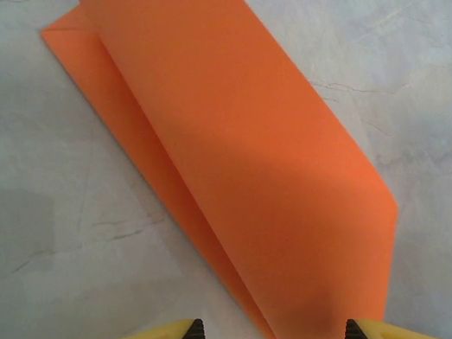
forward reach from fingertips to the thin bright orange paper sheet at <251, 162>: 0.048m
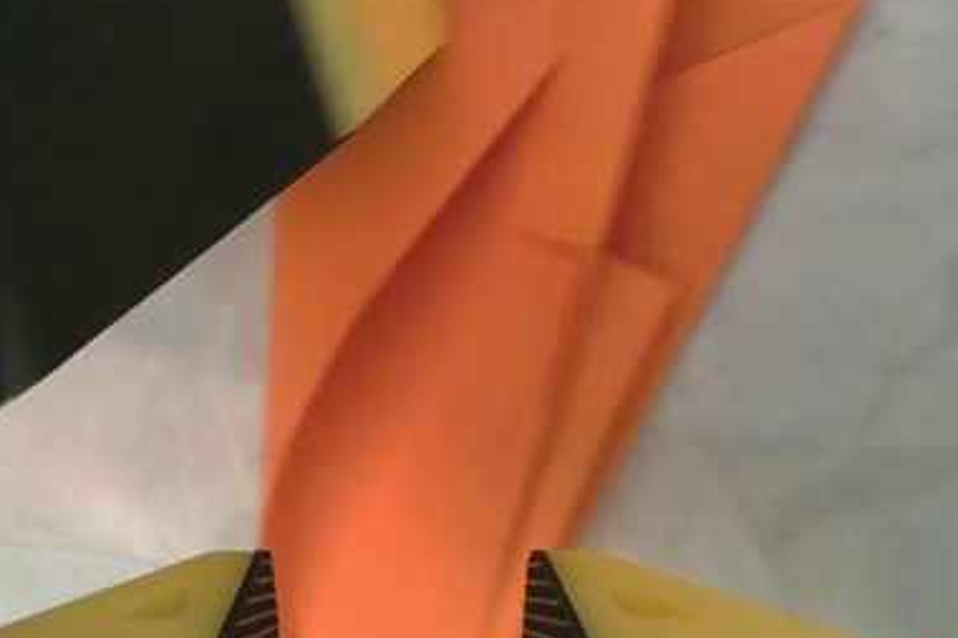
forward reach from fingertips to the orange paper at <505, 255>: 0.045m
